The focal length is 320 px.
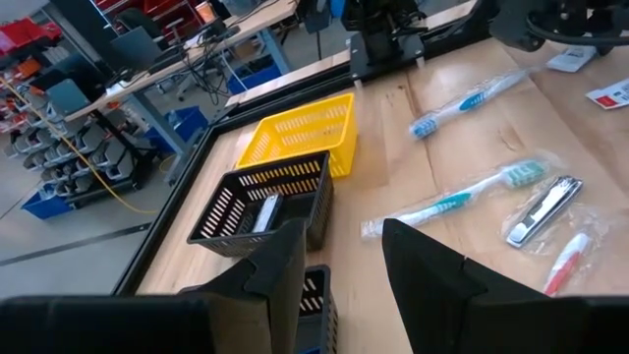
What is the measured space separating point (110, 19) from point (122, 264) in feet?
9.967

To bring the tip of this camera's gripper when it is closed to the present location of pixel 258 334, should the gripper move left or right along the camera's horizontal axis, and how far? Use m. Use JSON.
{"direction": "left", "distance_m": 0.020}

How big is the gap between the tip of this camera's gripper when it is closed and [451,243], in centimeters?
20.0

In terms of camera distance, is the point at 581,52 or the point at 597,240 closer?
the point at 597,240

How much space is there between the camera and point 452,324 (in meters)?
0.062

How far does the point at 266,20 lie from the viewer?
1.718 m

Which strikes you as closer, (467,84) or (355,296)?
(355,296)

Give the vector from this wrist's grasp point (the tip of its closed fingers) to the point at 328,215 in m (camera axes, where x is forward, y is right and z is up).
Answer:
(0.244, 0.003, -0.020)

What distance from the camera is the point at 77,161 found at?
2.727 m

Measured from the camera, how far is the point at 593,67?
351 mm

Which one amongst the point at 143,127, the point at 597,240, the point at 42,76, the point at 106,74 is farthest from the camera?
the point at 143,127

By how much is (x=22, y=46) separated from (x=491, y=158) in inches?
116.24

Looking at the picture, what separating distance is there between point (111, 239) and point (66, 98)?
1.041 meters

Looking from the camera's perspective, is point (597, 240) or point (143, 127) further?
point (143, 127)

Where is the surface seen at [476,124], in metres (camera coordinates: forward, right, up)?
(0.366, 0.184, 0.065)

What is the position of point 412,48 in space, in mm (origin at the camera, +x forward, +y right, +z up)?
(517, 155, 215)

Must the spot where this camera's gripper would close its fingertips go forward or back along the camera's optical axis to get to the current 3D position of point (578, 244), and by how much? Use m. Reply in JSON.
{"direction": "forward", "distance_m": 0.122}

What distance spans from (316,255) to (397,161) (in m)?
0.146

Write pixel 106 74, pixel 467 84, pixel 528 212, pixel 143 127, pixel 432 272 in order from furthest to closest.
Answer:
pixel 143 127 → pixel 106 74 → pixel 467 84 → pixel 528 212 → pixel 432 272

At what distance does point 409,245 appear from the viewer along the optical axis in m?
0.082

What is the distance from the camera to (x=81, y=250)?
8.047 feet

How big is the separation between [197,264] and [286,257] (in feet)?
1.193

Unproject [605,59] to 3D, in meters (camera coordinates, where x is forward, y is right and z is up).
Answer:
(0.352, 0.322, 0.135)

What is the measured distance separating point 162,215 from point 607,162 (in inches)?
21.18

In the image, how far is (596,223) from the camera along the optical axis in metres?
0.237

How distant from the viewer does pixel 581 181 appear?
0.257 metres

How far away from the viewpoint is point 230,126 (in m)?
0.649
